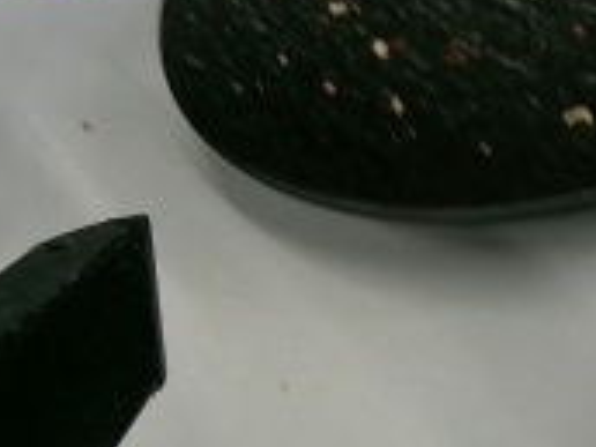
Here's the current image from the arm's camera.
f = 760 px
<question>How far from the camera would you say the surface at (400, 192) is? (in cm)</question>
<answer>16.5 cm</answer>
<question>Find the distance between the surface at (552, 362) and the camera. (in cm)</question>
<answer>15.3 cm</answer>
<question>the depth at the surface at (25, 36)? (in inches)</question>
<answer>11.7 in</answer>
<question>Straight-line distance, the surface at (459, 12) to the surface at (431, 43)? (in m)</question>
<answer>0.014 m</answer>
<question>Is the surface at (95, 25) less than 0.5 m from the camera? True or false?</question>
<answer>true</answer>
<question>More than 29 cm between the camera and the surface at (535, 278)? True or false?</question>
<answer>false</answer>
